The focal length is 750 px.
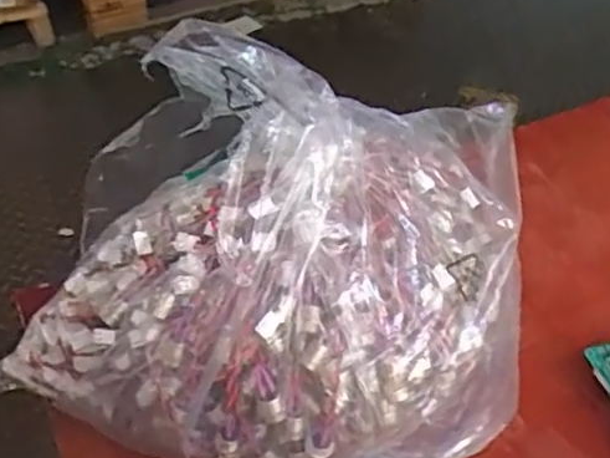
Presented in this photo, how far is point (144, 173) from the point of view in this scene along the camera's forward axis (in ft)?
1.865

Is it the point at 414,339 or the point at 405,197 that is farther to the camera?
the point at 405,197

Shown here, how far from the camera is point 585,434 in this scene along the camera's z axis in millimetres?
508

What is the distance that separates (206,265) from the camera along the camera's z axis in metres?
0.425

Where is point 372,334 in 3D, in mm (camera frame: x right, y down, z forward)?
(38, 59, 419)

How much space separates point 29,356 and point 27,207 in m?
1.235

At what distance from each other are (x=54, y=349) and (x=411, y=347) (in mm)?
238

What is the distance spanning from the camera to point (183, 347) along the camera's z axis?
43.7 centimetres

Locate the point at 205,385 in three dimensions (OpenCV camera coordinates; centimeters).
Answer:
(-5.7, 9.0, 43.9)

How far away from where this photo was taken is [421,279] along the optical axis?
0.434m

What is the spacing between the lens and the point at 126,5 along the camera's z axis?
2.102 metres

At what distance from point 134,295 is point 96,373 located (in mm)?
62

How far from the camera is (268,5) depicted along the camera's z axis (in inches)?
88.62

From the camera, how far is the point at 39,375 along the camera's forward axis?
1.697 feet

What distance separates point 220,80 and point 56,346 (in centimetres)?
20.8

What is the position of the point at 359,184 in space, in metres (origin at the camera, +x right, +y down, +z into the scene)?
(0.032, -0.025, 0.431)

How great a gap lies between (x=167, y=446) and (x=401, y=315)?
0.183 metres

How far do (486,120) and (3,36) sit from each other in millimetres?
1659

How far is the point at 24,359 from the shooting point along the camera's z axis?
0.498 metres

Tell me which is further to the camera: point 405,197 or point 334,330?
point 405,197
